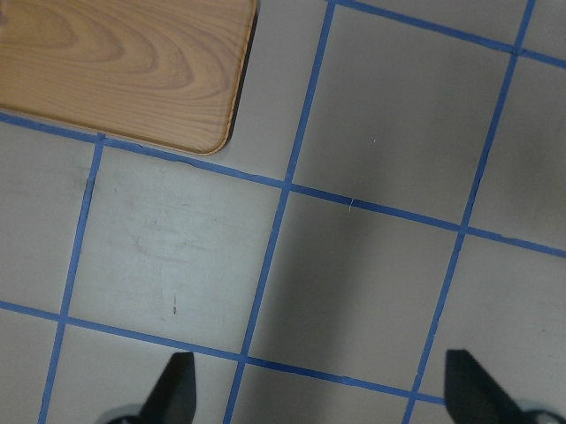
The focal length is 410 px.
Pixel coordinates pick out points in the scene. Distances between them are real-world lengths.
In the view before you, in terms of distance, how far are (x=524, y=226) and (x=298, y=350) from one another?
0.346 meters

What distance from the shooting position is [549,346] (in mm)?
565

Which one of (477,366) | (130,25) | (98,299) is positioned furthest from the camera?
(98,299)

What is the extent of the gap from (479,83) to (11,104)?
23.19 inches

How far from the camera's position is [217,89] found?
1.678 ft

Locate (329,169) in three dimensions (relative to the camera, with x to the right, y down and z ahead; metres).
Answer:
(0.055, -0.054, 0.529)

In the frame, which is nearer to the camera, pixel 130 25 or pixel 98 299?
pixel 130 25

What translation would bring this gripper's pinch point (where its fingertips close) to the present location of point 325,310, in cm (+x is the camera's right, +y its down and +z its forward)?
(4.0, 7.4, 38.6)

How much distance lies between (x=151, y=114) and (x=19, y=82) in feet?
0.542

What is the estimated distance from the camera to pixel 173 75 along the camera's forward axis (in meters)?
0.508

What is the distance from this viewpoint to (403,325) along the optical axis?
1.813 feet

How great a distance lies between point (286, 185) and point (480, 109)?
26.9cm

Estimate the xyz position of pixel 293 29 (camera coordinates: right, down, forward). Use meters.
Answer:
(0.008, -0.227, 0.510)

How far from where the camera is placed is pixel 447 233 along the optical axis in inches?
21.36

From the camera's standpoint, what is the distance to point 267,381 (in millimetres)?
553

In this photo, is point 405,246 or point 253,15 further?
point 405,246

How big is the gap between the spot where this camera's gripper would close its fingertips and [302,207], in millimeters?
377

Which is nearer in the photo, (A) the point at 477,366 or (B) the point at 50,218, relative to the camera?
(A) the point at 477,366

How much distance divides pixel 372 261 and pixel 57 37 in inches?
19.09

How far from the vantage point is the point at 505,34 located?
1.706 ft

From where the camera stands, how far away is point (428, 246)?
1.782ft

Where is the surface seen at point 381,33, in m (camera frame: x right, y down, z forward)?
(0.119, -0.224, 0.514)

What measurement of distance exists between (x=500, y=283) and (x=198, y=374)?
425mm

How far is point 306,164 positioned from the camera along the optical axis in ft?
1.728

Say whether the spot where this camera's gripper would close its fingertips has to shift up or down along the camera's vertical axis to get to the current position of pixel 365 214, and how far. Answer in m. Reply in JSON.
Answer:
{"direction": "up", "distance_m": 0.054}

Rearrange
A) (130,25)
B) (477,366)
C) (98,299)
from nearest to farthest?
(477,366) → (130,25) → (98,299)

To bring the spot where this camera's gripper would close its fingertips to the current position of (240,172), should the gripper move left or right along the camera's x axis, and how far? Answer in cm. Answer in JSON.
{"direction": "left", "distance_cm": 7.1}
